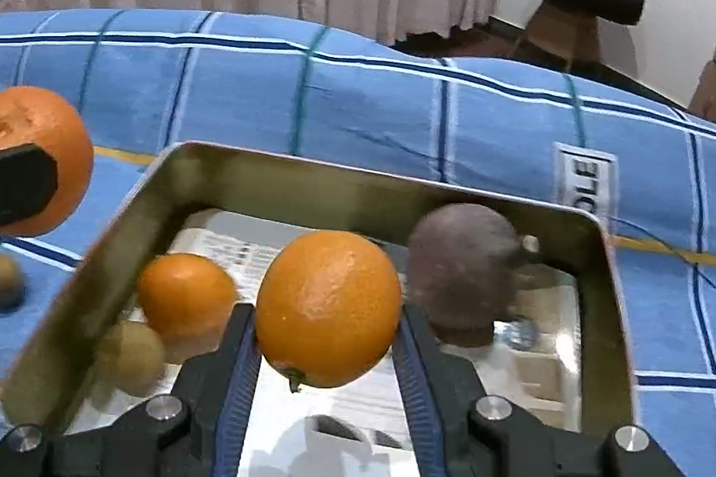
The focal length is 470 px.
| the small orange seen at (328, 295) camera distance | 102 mm |
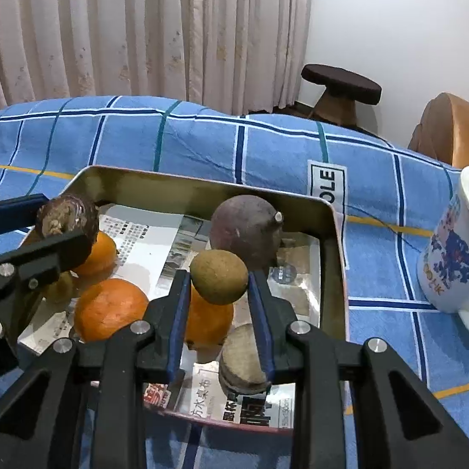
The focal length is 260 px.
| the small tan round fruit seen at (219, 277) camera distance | 109 mm |
